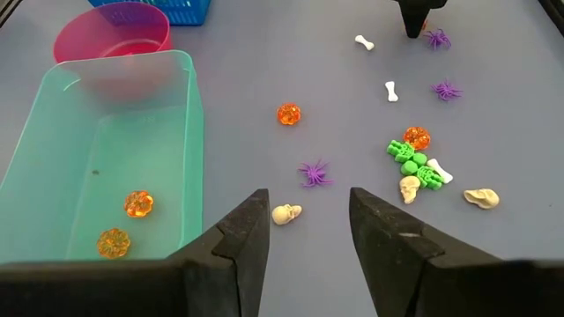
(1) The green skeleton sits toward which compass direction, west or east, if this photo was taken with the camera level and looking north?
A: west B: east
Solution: B: east
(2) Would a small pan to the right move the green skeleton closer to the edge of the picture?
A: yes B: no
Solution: B: no
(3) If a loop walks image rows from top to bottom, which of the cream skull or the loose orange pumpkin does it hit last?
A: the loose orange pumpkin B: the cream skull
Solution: B: the cream skull
